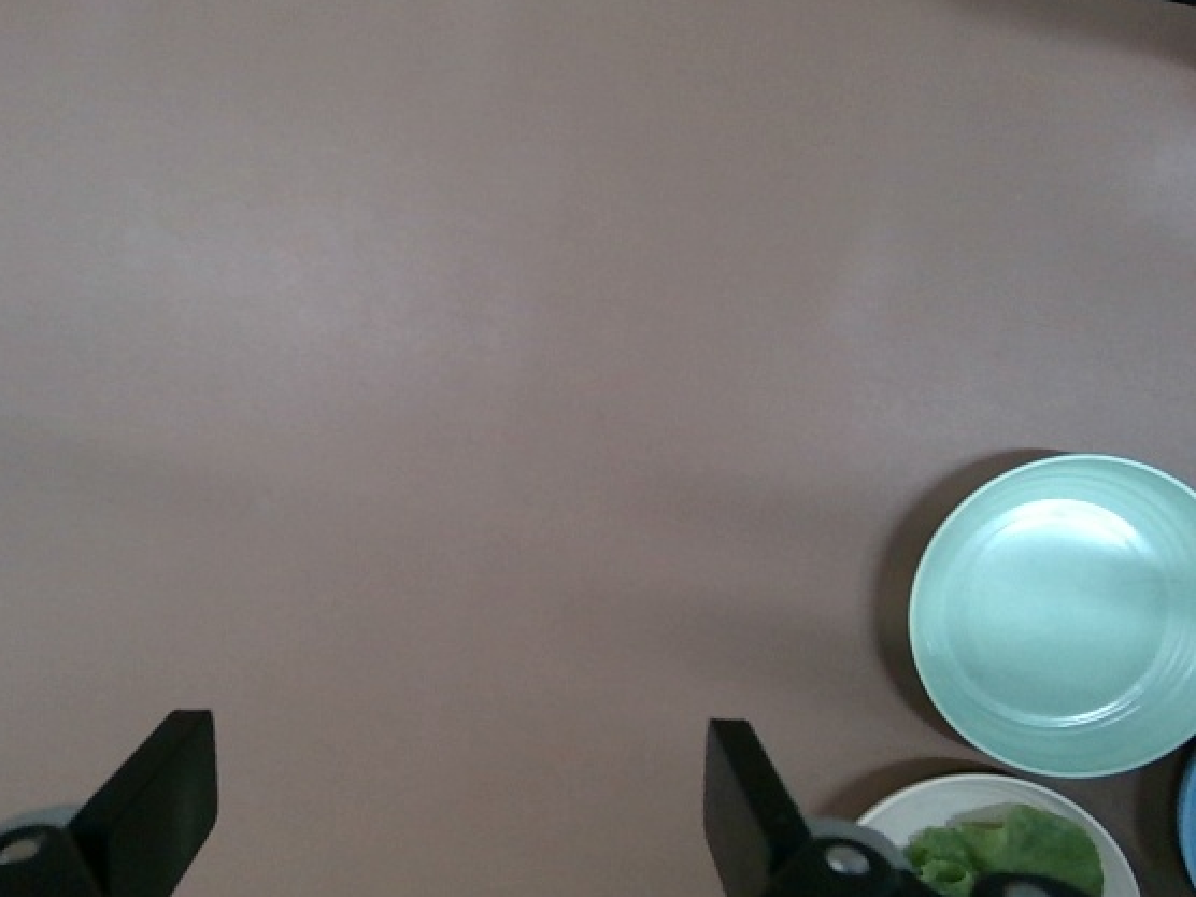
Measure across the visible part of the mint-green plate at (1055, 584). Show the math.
Real span ≈ 19.5 cm
Edge pixels: (1052, 459), (1052, 775)
Apparent span = 775 − 459 = 316 px
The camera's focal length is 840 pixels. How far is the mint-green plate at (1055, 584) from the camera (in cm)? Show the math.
Depth = focal length × real span ÷ apparent span = 840 × 19.5 ÷ 316 = 51.8 cm
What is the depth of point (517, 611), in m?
0.545
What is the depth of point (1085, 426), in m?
0.513
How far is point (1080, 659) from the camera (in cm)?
51.3
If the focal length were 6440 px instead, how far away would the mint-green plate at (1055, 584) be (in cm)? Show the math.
Depth = focal length × real span ÷ apparent span = 6440 × 19.5 ÷ 316 = 397.4 cm
